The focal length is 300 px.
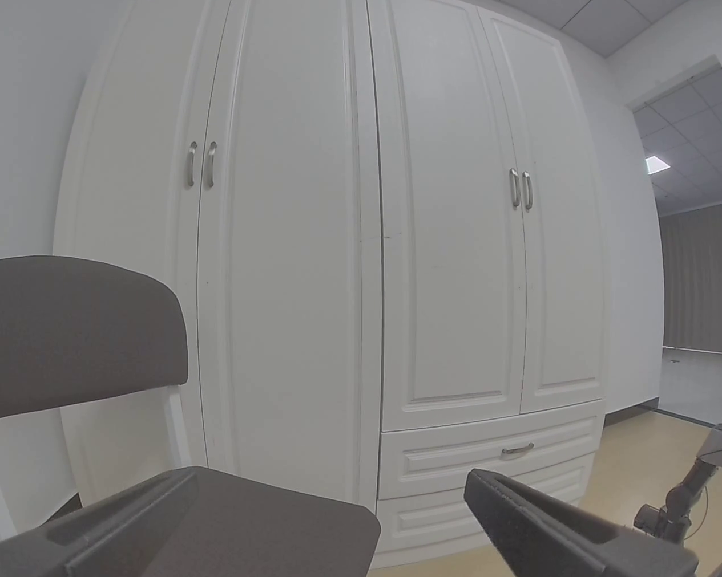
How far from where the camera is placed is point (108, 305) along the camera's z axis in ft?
1.14

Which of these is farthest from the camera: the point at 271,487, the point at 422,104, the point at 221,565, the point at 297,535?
the point at 422,104

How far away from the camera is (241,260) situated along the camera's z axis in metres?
0.59

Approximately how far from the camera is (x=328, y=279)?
2.063 ft

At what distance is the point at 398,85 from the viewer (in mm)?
706

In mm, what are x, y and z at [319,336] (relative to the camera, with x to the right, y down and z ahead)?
(-87, 100, 615)

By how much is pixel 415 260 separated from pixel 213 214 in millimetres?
455

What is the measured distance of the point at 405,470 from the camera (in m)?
0.63

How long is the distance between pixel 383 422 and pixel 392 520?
29.0 cm

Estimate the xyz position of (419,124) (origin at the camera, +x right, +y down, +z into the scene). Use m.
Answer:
(0.151, -0.417, 0.708)

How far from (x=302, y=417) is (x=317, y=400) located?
0.05 metres

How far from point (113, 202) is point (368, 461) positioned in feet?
2.81

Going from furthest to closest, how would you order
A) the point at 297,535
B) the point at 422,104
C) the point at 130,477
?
the point at 422,104, the point at 130,477, the point at 297,535

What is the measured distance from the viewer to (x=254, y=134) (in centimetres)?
62.0

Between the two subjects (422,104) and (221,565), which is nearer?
(221,565)

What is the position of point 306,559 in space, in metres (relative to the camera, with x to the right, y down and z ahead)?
(-0.055, 0.301, 0.244)

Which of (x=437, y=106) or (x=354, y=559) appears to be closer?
(x=354, y=559)

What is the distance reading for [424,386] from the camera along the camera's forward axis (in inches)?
25.97

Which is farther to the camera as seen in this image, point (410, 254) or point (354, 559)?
point (410, 254)

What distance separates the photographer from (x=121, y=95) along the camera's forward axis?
0.56 meters

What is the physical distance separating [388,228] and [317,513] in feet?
1.86

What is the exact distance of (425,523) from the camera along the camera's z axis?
0.64 metres

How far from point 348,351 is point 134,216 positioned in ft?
1.87
